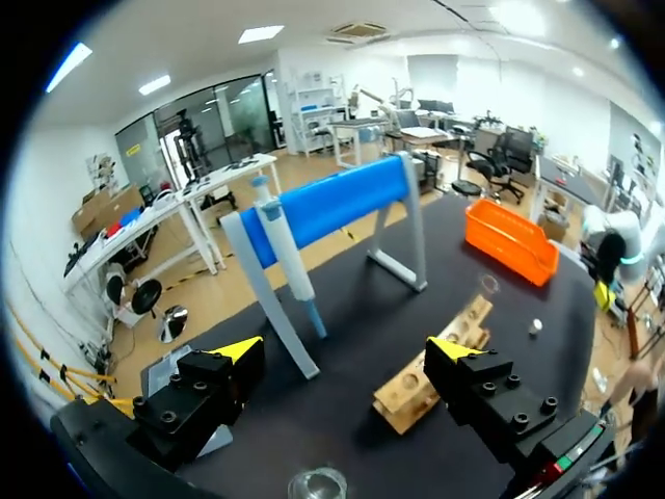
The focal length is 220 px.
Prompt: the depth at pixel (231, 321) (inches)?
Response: Around 17.0 inches.

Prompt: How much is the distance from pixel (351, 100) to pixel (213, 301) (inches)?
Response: roughly 109.7 inches

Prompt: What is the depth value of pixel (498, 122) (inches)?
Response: 114.0 inches, roughly.

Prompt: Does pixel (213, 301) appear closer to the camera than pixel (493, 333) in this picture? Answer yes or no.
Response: no

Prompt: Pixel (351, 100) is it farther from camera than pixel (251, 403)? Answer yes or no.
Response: yes

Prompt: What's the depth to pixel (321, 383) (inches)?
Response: Around 12.9 inches.

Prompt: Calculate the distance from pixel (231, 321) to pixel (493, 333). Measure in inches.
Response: Roughly 21.8 inches.

